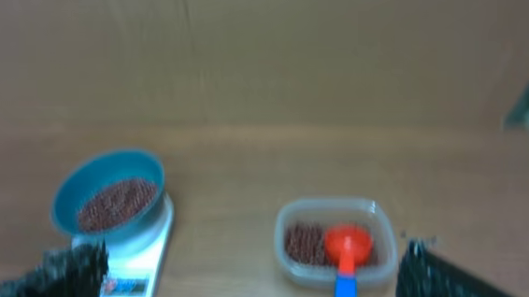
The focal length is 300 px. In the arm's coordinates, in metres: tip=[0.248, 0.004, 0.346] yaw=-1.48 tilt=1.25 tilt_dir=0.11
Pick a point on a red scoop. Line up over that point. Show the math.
Red scoop: at (348, 239)
Where the gripper would land: below the picture
Error right in the picture ≈ 0.116 m
Error up in the picture ≈ 0.178 m
Picture right, in the arm's axes = (cos(yaw), sin(yaw)) = (cos(-1.48), sin(-1.48)) = (0.091, -0.996)
Picture up, in the arm's axes = (-sin(yaw), cos(yaw)) = (0.996, 0.091)
Move = error right × picture right + error up × picture up = 0.116 × (0.091, -0.996) + 0.178 × (0.996, 0.091) = (0.188, -0.099) m
Goal = tip + move = (0.248, 0.004) + (0.188, -0.099) = (0.436, -0.095) m
Distance to move = √(0.188² + (-0.099)²) = 0.212 m
Lined up already (within 0.02 m)? 0.212 ≥ 0.02, so no
